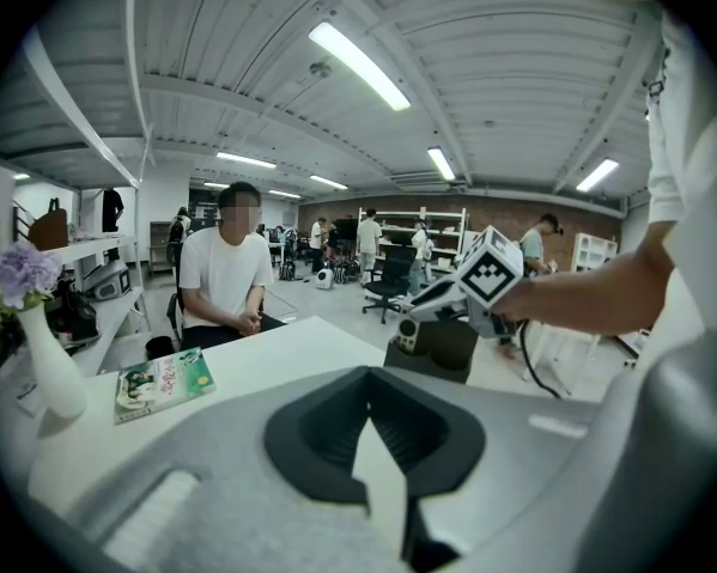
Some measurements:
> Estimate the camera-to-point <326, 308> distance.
2.66 m
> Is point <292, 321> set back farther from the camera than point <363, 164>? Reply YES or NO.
NO
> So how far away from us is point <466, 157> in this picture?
2.53 m
